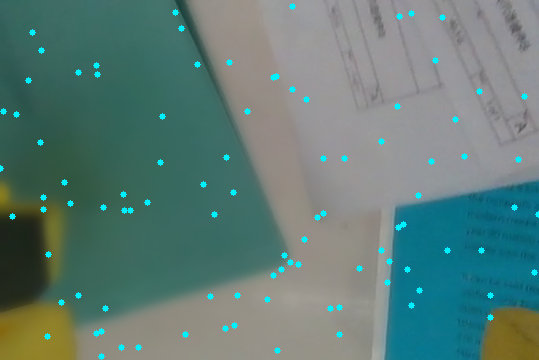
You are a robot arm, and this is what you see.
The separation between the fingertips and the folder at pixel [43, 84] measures 24.9 centimeters.
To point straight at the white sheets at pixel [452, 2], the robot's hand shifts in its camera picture up.
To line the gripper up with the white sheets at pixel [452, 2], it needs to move 6.3 centimeters to the right.
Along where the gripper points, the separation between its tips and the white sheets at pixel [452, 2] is 12.9 centimeters.
